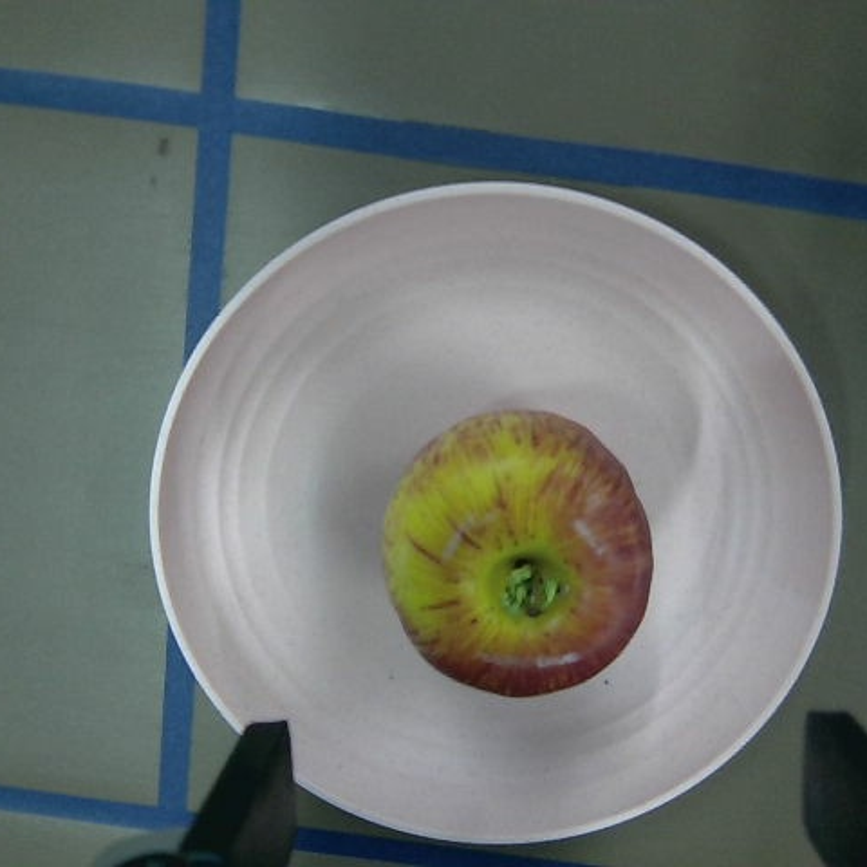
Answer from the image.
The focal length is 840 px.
- what's the forward distance to the apple at (519, 553) from the fingertips along the gripper's pointing direction
Use millimeters. Digits only.
= 40
- Need the left-right offset of the apple at (519, 553) wrt the fingertips. Use millimeters.
= 2 to the left
- how about the apple at (519, 553), up or down from the tool axis in the gripper cam?
= up
